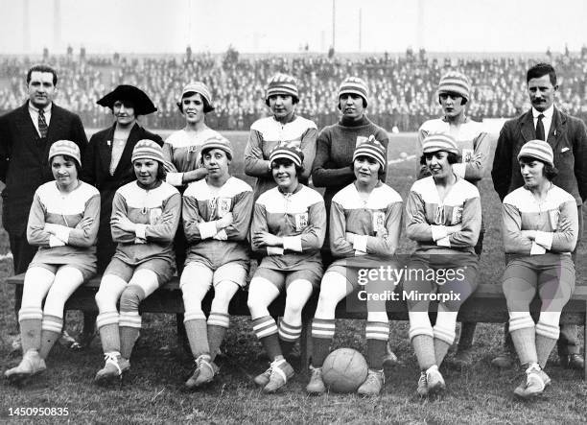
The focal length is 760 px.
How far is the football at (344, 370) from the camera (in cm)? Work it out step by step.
Edges: (321, 371), (367, 371)
Real size ≈ 30.5 cm
Apparent size = 367 − 321 = 46 px
Depth = focal length × real size / apparent size = 760 × 30.5 / 46 = 503.9 cm
